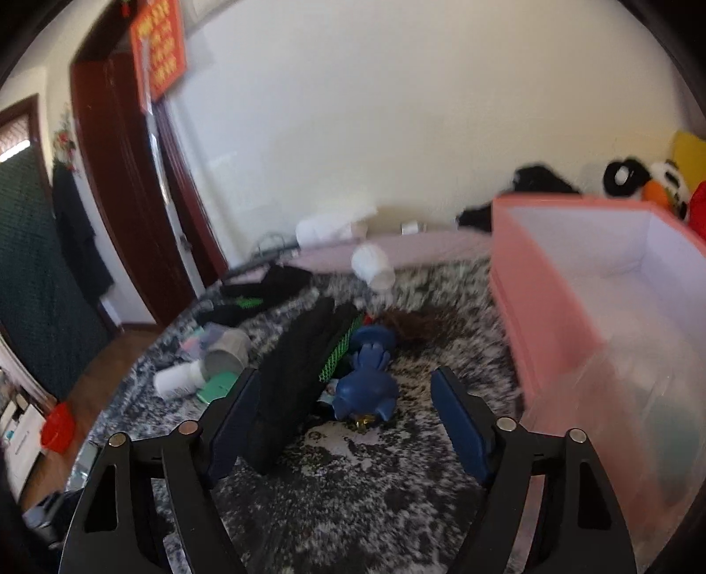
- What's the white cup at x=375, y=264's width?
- 5.3 centimeters
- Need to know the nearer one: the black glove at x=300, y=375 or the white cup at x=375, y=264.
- the black glove
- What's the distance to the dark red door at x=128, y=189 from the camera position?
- 99.3 centimeters
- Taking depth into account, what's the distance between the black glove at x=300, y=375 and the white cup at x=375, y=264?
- 20.4 centimeters
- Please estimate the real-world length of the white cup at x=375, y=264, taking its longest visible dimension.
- 8.2 centimeters
